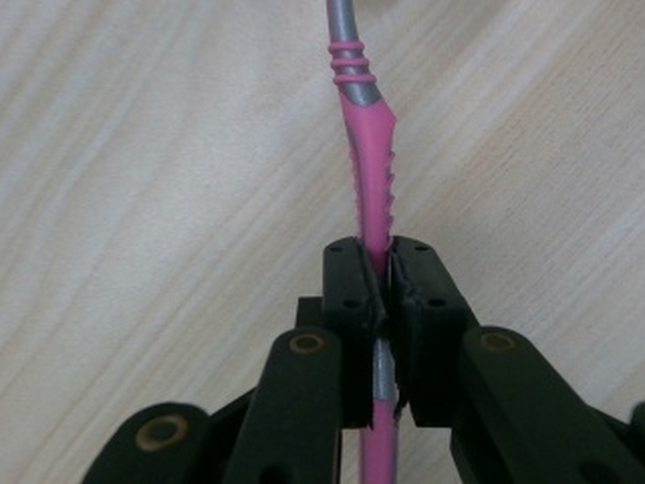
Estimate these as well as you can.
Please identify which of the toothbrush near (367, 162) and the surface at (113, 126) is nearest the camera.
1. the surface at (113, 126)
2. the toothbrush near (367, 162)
2.
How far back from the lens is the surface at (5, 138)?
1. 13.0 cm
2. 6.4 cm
1.
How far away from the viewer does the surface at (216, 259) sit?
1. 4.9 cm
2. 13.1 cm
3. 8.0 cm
2.
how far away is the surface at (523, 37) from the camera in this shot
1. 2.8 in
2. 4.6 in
2.
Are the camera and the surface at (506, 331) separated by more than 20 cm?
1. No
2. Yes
1.
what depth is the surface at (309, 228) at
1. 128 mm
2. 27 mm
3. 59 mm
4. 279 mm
1.
